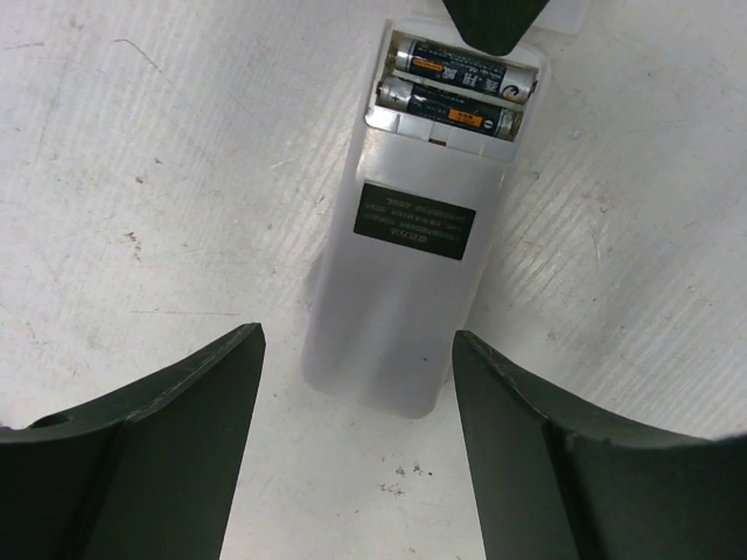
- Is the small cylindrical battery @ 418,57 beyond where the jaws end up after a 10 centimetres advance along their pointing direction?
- Nope
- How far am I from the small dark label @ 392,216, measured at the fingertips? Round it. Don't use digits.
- Four centimetres
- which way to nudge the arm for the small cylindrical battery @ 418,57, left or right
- Right
